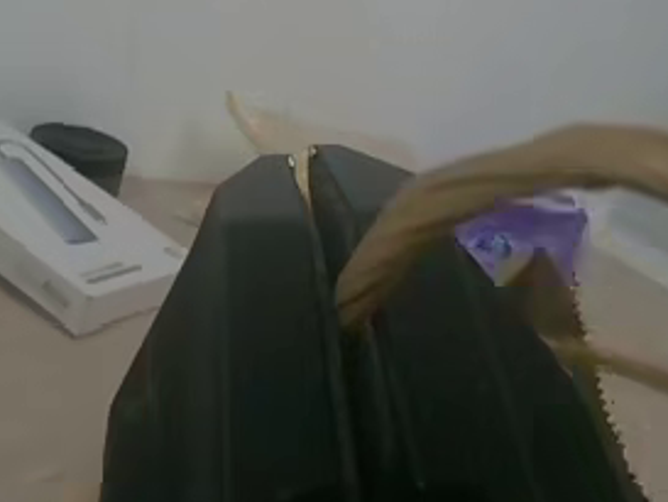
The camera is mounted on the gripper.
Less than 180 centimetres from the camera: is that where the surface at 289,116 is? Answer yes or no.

Yes.

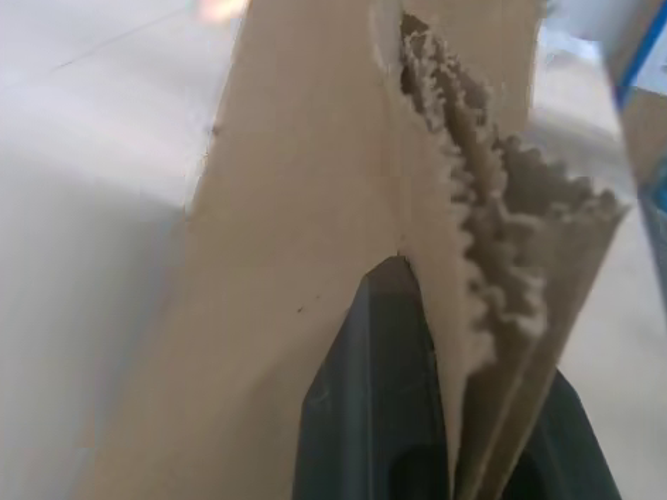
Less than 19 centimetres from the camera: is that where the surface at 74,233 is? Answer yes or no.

No.

